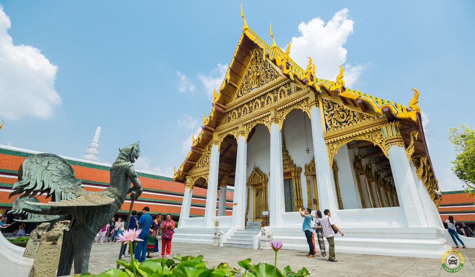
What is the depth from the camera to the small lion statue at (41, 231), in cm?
364.8
